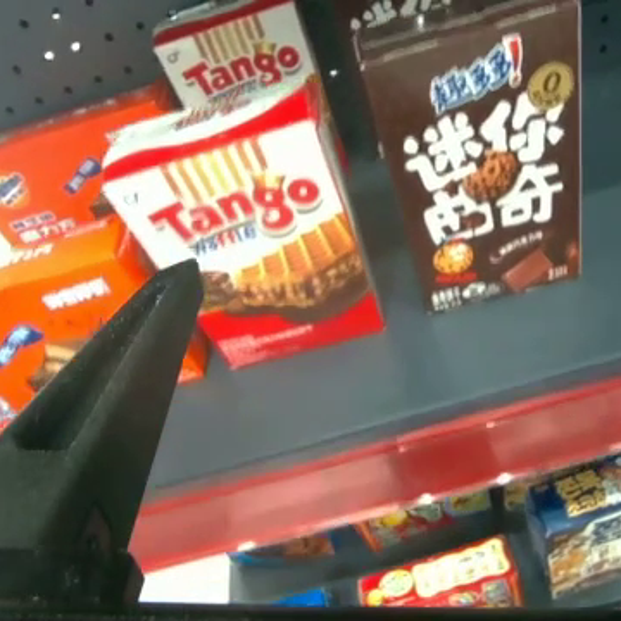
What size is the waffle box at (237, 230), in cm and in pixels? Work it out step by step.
Actual size ~ 13.6 cm
Edge pixels: (206, 112), (271, 357)
Apparent size = sqrt((271 - 206)**2 + (357 - 112)**2) = 253 px
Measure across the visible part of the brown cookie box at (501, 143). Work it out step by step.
Actual size ~ 8.8 cm
Edge pixels: (390, 170), (578, 125)
Apparent size = sqrt((578 - 390)**2 + (170 - 125)**2) = 193 px
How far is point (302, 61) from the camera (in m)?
0.387
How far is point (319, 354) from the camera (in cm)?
33.3
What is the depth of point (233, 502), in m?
0.294
